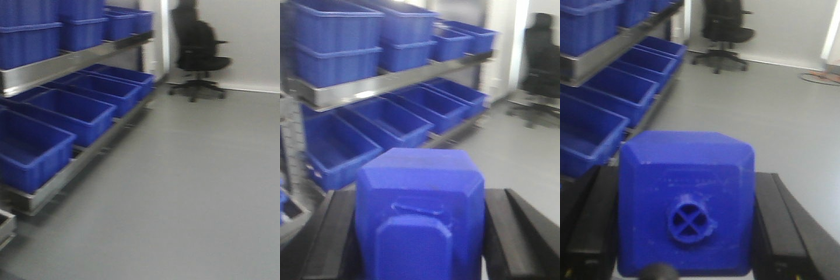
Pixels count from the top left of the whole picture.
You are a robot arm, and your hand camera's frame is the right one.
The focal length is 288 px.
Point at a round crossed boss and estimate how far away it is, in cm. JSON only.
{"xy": [690, 223], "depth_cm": 8.7}
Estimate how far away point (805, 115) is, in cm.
229.8
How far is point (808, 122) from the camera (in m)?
2.191
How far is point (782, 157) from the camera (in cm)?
178.9
